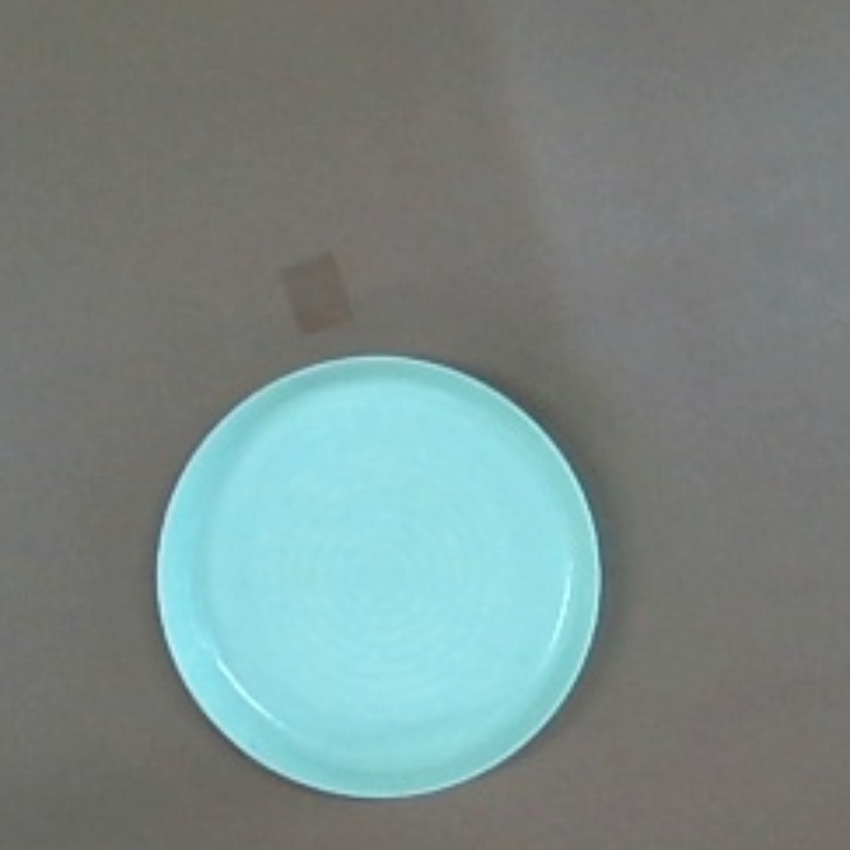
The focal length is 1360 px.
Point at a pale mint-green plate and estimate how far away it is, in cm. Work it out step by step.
Position in the image: (383, 564)
Edge pixels: (159, 577), (599, 577)
Apparent size = 599 - 159 = 440 px
Actual size: about 18.7 cm
Depth = focal length * actual size / apparent size = 1360 * 18.7 / 440 = 57.8 cm
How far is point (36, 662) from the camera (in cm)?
58.5
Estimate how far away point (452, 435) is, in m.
0.576
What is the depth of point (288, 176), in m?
0.570
